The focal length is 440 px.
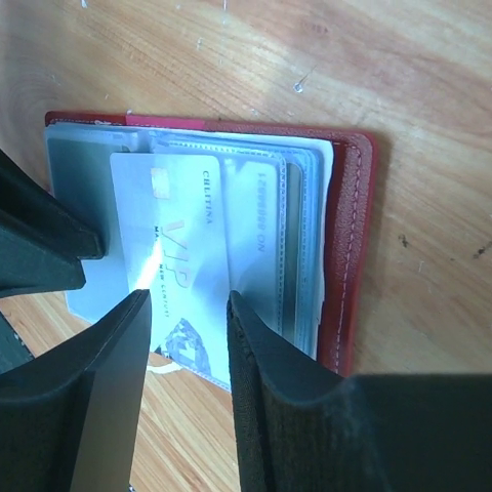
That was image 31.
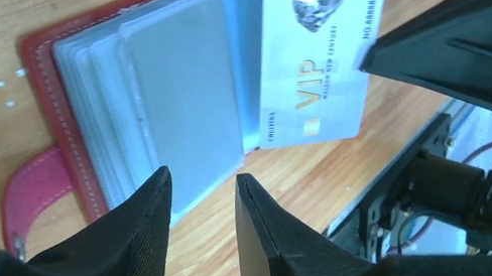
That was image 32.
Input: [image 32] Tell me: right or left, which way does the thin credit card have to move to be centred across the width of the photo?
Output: Left
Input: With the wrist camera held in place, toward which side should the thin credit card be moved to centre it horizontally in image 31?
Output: Right
